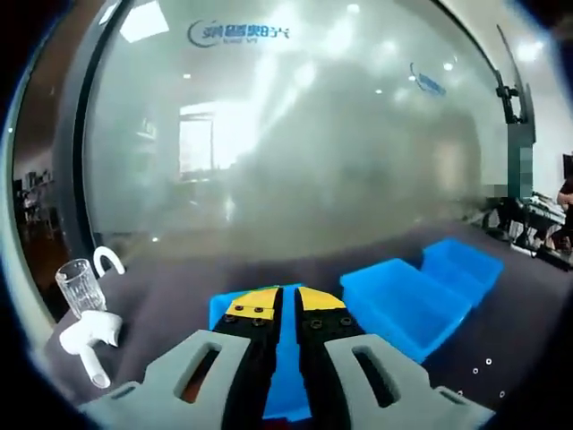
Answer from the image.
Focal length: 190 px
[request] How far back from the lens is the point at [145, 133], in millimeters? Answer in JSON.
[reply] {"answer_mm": 306}
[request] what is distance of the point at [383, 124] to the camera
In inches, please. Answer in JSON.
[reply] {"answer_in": 16.4}
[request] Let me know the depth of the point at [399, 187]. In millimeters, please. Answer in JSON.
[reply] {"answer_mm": 472}
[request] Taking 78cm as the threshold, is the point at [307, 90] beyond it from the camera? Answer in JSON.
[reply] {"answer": false}
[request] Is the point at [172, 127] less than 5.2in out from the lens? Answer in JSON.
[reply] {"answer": false}
